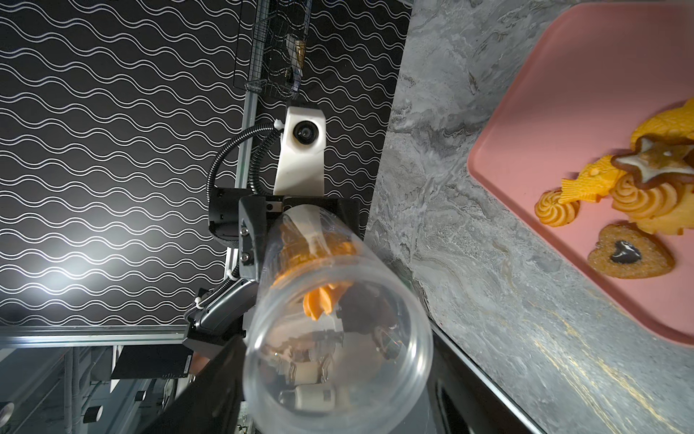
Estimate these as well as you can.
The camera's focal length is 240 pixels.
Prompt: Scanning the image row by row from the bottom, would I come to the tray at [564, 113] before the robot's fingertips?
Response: No.

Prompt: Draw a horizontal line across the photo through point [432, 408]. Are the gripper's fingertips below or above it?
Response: In the photo, the gripper's fingertips are above point [432, 408].

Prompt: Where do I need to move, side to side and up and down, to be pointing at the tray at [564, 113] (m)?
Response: I'd say 0.274 meters to the right and 0.057 meters up.

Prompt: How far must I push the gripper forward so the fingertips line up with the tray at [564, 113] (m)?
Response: Roughly 0.253 meters ahead of the tips.

